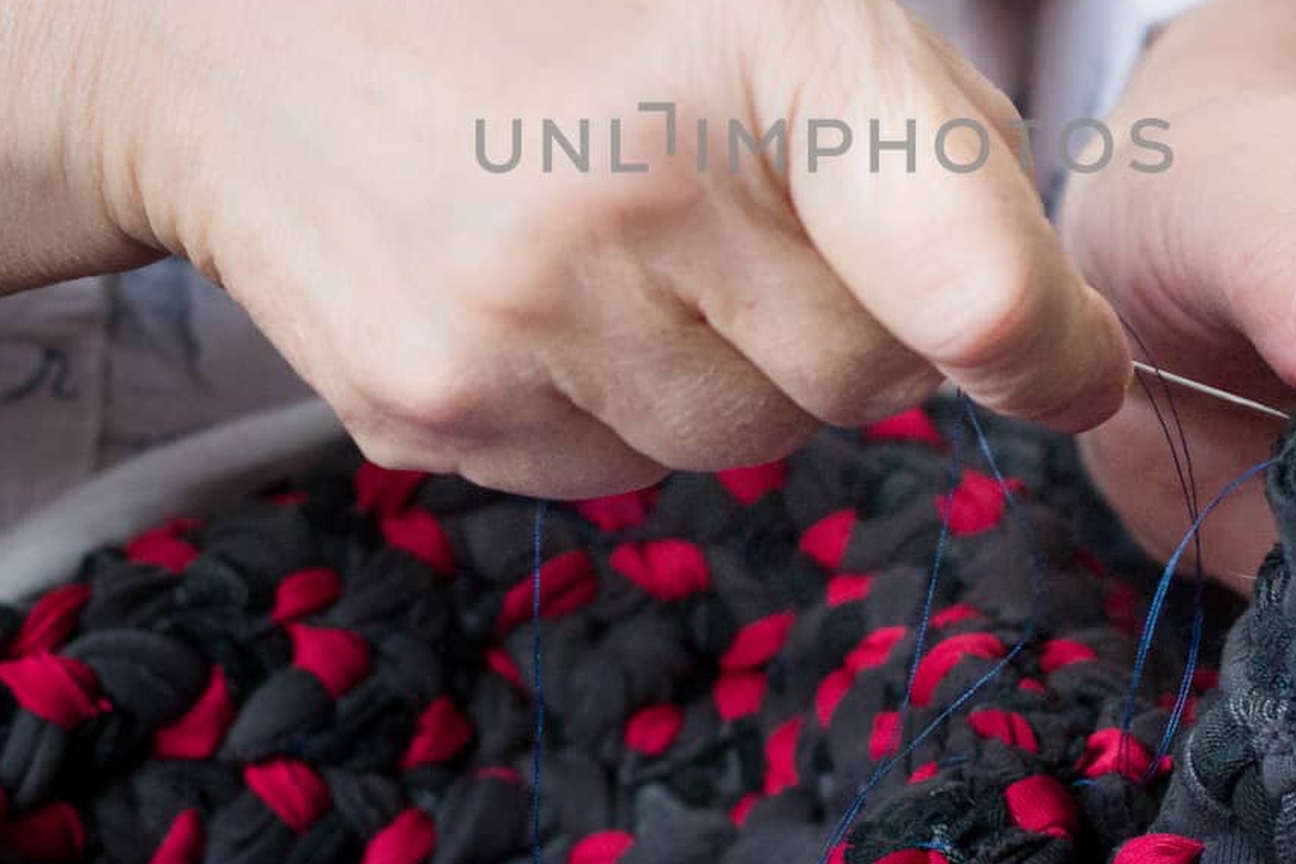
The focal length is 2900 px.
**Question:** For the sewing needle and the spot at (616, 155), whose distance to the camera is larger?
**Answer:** the sewing needle

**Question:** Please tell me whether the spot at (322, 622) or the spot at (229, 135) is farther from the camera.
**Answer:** the spot at (322, 622)

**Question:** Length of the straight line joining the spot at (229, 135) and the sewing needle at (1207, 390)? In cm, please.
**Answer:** 12.9 cm

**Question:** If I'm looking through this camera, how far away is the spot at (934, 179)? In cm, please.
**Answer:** 28.5 cm

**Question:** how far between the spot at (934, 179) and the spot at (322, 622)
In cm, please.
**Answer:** 13.2 cm

